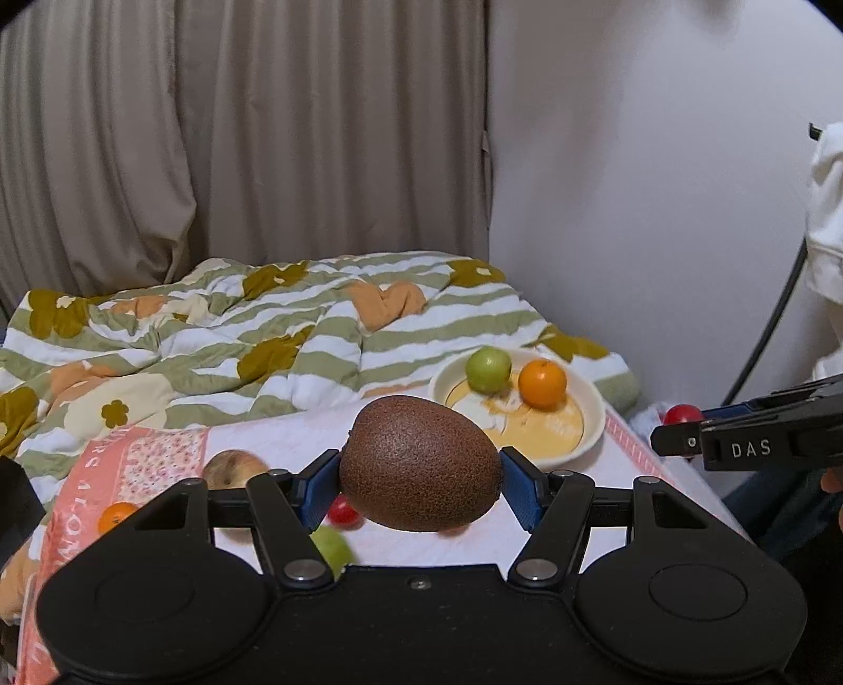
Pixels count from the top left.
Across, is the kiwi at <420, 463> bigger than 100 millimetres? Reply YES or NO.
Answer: NO
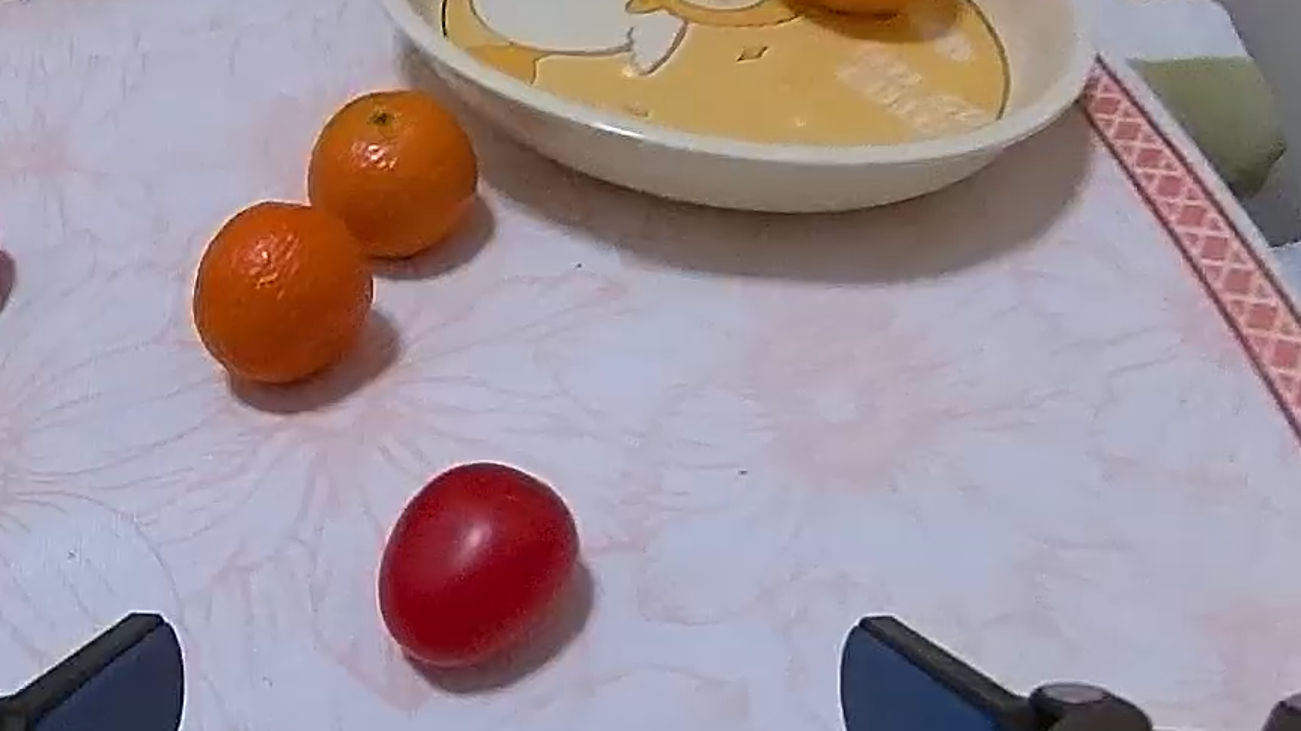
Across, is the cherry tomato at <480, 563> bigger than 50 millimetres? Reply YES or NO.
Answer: NO
